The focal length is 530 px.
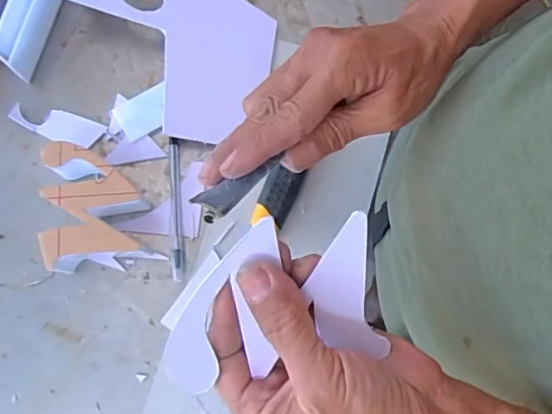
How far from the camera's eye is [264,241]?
0.818 feet

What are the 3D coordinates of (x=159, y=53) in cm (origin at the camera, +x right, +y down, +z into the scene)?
(-11.6, -15.3, 52.6)

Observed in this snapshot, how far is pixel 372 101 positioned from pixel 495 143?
7.0cm

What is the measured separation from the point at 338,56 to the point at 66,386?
1.205 ft

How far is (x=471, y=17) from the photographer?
32.0cm

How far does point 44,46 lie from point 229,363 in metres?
0.40

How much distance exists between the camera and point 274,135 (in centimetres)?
28.5

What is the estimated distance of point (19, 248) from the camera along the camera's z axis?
0.48 metres

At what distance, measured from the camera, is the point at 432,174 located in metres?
0.30

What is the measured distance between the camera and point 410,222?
0.33 metres

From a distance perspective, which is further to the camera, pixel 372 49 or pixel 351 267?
pixel 372 49

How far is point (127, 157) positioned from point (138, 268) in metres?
0.10

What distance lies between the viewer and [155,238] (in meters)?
0.48

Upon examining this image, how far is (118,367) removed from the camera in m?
0.46

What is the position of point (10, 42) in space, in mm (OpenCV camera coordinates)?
(-248, -153, 493)

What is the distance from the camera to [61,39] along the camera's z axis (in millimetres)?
521

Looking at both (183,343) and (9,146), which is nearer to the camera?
(183,343)

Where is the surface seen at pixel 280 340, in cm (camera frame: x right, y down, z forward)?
(0.2, 6.0, 23.8)

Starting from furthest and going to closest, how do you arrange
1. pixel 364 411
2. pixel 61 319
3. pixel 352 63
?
pixel 61 319, pixel 352 63, pixel 364 411

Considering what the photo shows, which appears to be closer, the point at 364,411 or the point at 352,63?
the point at 364,411

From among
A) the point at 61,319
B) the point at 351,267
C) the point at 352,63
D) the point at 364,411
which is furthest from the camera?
the point at 61,319

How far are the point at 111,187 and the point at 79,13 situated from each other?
19.5 cm
